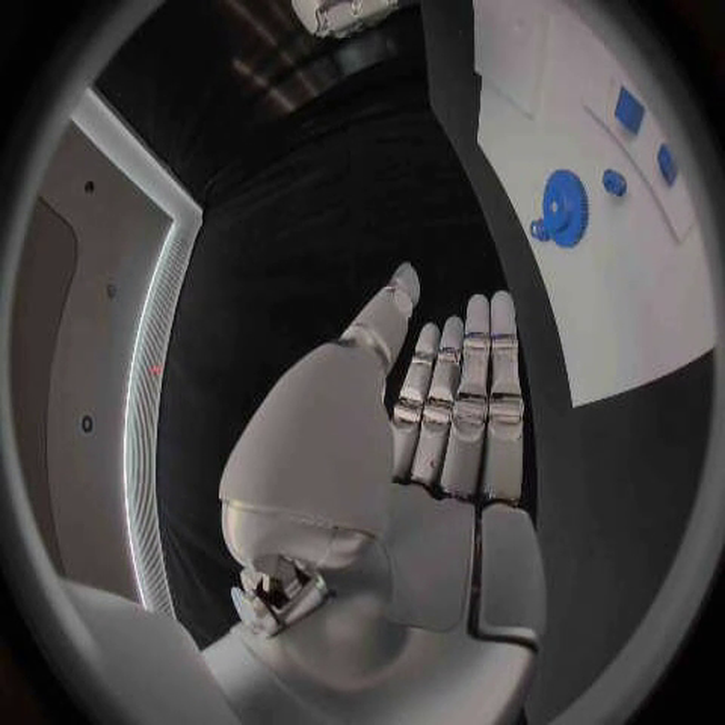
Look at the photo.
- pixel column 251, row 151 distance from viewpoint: 105 centimetres
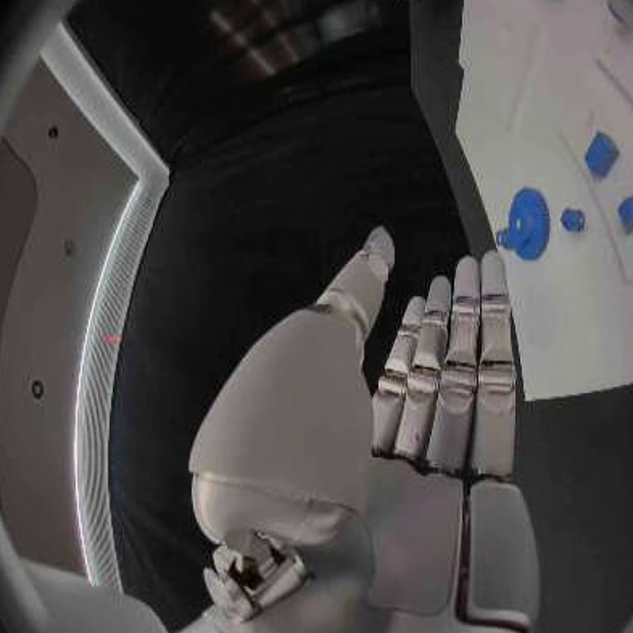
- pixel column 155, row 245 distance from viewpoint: 132 centimetres
